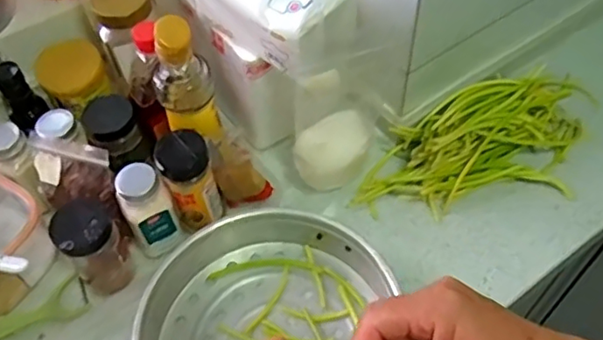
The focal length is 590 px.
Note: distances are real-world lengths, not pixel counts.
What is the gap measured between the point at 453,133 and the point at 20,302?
1.716 feet

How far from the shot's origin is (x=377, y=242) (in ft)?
2.237

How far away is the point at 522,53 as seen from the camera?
2.670 feet

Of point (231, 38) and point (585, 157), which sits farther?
point (585, 157)

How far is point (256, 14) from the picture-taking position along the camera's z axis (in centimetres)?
57.3

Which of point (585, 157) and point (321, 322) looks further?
point (585, 157)

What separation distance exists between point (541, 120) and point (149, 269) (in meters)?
0.515

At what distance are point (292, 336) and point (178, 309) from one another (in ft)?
0.411

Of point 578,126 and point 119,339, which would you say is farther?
point 578,126

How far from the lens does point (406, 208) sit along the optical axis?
714mm

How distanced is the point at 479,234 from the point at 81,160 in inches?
17.44

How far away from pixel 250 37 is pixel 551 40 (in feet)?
1.462

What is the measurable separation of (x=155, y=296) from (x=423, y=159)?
0.336 metres

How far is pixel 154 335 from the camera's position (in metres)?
0.575

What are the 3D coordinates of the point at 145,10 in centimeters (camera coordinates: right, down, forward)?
(-17.4, -17.8, 65.9)

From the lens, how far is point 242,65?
2.144ft

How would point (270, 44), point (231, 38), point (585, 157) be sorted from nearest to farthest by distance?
point (270, 44) → point (231, 38) → point (585, 157)

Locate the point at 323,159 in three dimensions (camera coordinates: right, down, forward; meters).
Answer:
(0.025, -0.013, 0.688)

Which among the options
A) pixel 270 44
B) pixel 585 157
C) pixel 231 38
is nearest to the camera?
pixel 270 44

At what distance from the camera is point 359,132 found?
72.4cm

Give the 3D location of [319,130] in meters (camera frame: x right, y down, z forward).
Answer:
(0.020, -0.046, 0.688)

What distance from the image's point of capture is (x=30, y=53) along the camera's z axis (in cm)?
75.4

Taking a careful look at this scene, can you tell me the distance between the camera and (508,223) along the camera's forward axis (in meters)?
0.695
